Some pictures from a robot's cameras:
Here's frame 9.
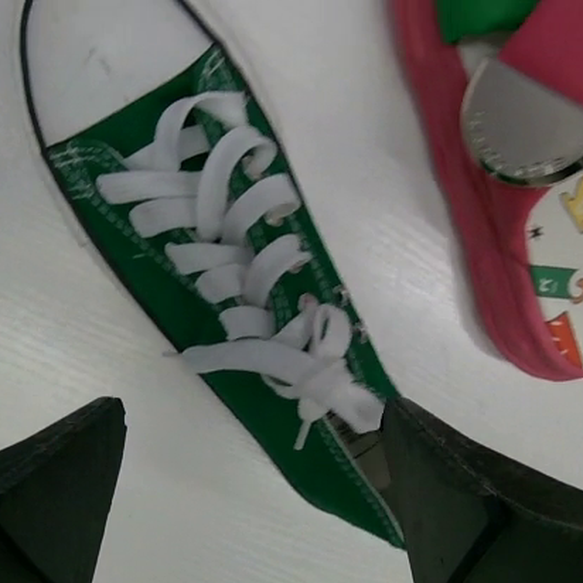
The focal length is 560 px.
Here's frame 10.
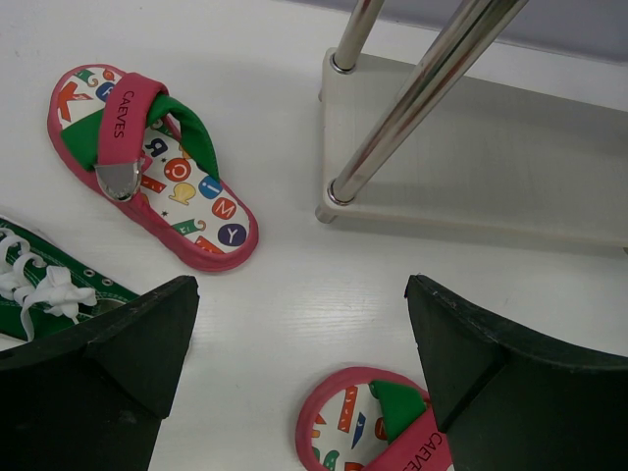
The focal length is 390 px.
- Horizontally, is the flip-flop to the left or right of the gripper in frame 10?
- left
